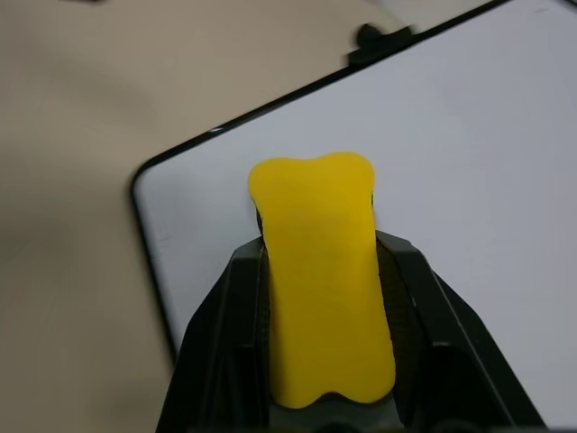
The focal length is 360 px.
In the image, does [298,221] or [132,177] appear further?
[132,177]

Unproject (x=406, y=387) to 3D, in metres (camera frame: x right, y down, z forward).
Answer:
(0.024, 0.034, 0.069)

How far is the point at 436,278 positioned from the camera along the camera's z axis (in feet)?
0.247

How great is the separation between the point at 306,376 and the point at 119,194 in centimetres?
9.9

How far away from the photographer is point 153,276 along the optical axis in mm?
116

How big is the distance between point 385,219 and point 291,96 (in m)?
0.064

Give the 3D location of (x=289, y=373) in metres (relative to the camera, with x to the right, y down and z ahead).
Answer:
(0.001, 0.035, 0.079)

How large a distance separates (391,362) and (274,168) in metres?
0.057

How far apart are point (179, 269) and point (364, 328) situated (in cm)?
6.2

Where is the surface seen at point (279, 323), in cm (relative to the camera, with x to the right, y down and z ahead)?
(-0.1, 2.5, 8.3)

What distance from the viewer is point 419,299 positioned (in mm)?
67

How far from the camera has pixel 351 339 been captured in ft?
0.261

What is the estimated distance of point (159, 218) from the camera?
0.412 ft

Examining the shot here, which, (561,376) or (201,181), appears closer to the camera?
(561,376)

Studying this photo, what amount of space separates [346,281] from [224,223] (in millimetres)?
52

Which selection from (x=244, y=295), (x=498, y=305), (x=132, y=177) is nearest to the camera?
(x=244, y=295)

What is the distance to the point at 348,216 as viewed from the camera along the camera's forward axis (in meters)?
0.093

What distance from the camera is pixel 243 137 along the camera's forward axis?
0.138m

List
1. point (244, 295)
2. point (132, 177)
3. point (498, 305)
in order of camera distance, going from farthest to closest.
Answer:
1. point (132, 177)
2. point (498, 305)
3. point (244, 295)

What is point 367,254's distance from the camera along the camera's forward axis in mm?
88

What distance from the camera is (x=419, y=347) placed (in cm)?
6.3
